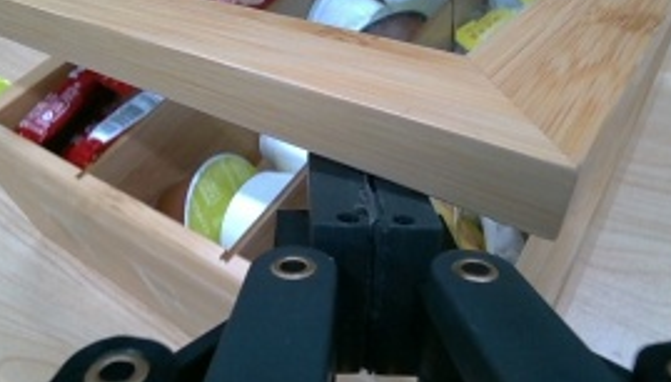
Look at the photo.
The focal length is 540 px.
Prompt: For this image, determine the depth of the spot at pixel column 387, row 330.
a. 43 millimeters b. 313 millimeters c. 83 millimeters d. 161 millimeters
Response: c

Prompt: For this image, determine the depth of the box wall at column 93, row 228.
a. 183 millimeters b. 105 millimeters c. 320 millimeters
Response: a

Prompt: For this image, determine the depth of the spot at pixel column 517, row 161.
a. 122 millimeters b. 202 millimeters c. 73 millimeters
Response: c

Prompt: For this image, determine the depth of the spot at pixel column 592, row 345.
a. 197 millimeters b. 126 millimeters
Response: a

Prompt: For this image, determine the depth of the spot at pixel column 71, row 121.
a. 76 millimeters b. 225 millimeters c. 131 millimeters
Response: b

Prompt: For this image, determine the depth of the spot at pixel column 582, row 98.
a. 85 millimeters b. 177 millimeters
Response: a

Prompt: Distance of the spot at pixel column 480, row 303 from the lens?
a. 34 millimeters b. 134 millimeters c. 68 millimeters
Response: c

